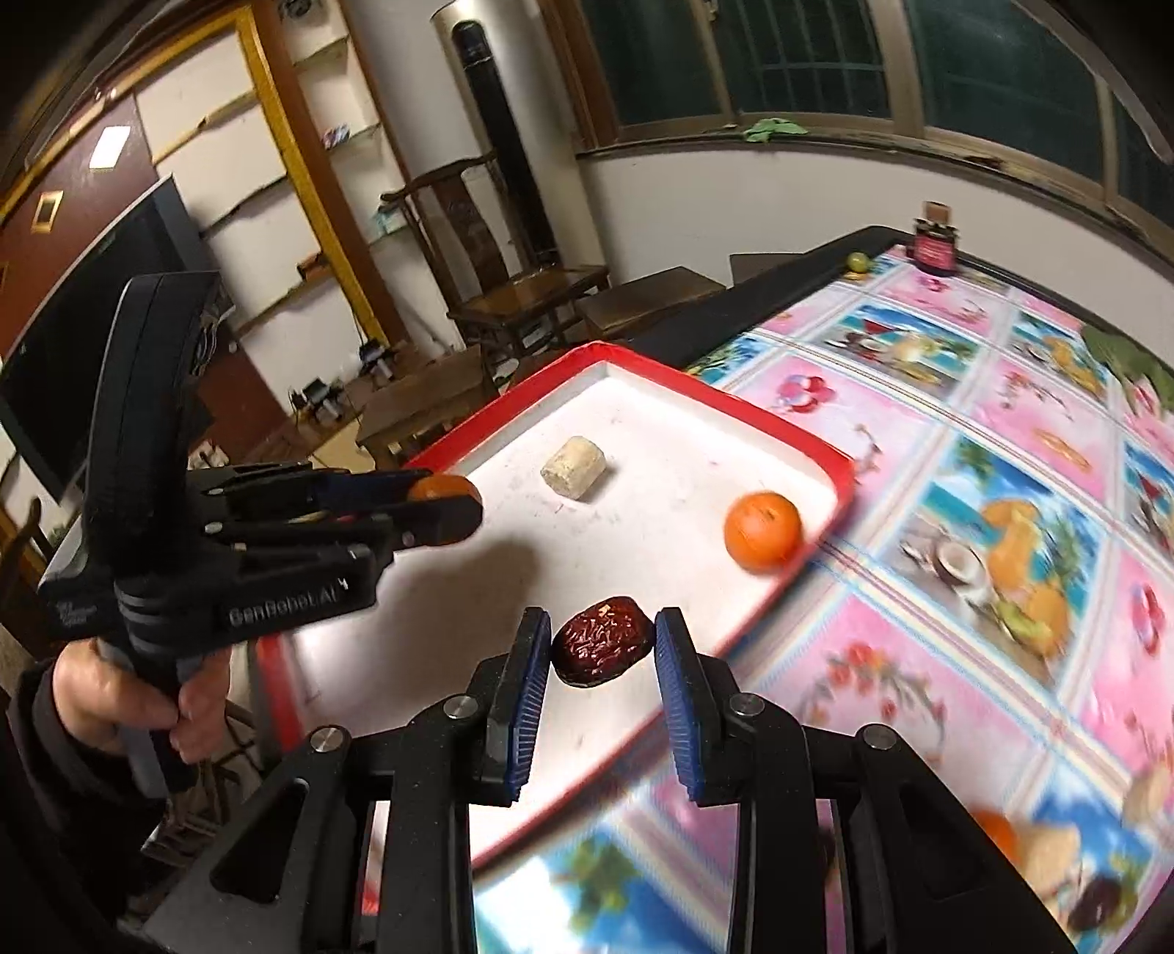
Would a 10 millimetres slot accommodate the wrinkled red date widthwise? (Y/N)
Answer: N
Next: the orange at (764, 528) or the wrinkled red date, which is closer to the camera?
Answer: the wrinkled red date
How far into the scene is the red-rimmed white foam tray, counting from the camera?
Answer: 265 millimetres
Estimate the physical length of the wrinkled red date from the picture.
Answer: 30 millimetres
